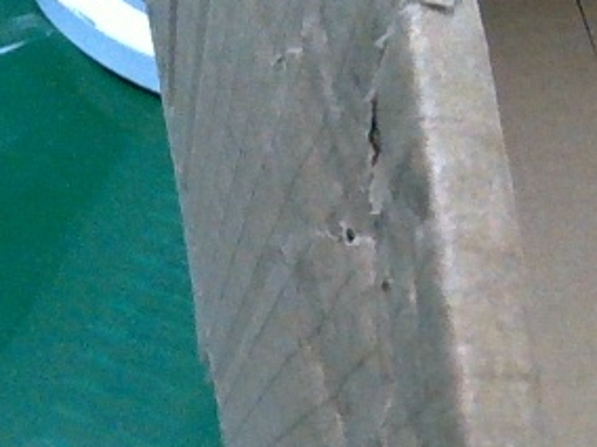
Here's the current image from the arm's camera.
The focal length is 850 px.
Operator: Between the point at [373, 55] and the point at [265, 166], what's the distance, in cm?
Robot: ~4.9cm
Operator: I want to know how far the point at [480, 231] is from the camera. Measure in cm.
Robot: ~6.3cm
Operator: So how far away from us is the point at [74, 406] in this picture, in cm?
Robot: ~44.6cm
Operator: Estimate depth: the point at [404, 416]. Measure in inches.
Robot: ~2.8in
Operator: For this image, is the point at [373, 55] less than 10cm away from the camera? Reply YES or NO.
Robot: YES
